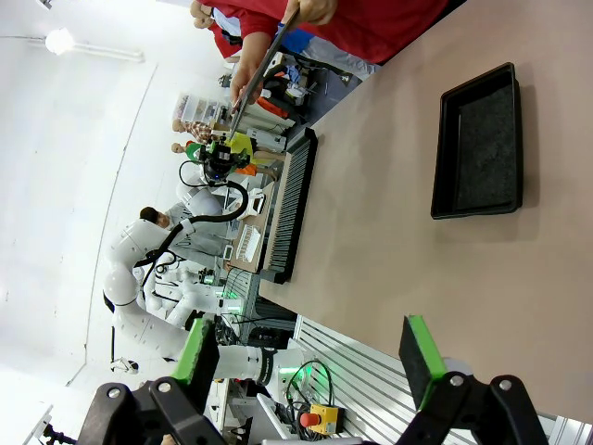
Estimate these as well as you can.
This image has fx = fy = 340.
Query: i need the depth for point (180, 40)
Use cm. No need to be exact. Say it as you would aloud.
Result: Four hundred fifty-four centimetres
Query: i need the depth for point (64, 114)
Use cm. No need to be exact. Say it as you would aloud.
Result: Four hundred thirty-six centimetres
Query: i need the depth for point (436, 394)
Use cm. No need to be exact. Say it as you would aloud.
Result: Ten centimetres
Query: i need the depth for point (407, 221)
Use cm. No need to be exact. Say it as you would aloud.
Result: Fifty-one centimetres
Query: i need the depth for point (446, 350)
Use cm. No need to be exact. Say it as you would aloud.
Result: Thirty-seven centimetres
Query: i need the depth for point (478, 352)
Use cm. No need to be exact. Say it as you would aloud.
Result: Thirty-two centimetres
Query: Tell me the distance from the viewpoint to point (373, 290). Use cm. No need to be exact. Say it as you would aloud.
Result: Fifty-six centimetres
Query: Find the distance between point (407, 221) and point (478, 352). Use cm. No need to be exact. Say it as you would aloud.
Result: Twenty-five centimetres
